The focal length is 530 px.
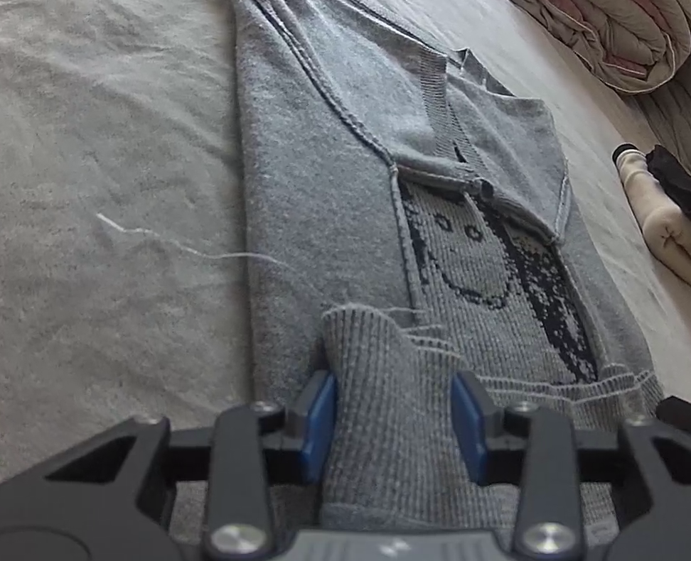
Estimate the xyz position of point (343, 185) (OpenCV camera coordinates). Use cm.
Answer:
(-0.1, -4.0, 22.2)

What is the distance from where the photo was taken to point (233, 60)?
24.3 cm

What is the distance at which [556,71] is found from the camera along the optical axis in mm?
718

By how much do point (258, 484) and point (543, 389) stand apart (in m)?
0.198

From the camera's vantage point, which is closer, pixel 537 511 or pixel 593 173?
pixel 537 511

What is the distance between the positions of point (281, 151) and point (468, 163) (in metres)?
0.158

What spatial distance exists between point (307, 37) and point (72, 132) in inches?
6.01

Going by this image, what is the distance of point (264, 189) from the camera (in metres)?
0.191

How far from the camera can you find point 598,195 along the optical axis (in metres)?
0.491

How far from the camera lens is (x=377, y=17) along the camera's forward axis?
0.397 meters

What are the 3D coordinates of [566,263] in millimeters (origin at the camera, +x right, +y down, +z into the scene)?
(144, -11, 327)

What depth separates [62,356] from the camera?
0.127 metres

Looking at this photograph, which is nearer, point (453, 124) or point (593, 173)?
point (453, 124)

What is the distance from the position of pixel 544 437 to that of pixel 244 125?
17.4 cm

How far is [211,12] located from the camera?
0.256m

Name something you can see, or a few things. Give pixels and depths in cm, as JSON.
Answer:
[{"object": "grey bed", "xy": [10, 79], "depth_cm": 15.6}, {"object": "grey sweater", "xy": [344, 157], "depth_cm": 23.5}]

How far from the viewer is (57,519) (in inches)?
2.38

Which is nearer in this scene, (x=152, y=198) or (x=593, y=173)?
(x=152, y=198)
